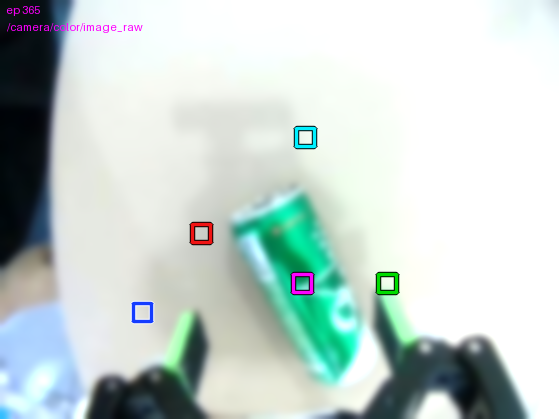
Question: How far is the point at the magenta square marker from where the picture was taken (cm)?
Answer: 17.2 cm, roughly.

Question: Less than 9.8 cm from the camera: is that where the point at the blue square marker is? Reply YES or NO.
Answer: NO

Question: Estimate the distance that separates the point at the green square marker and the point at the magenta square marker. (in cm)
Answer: I get 9.2 cm.

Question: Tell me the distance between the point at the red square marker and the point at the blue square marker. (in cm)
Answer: They're about 8.4 cm apart.

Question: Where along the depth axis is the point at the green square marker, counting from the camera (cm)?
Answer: It's roughly 23.1 cm from the lens.

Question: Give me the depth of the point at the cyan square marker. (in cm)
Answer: The point at the cyan square marker sits about 21.0 cm away.

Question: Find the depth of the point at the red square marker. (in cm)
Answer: Maybe 21.7 cm.

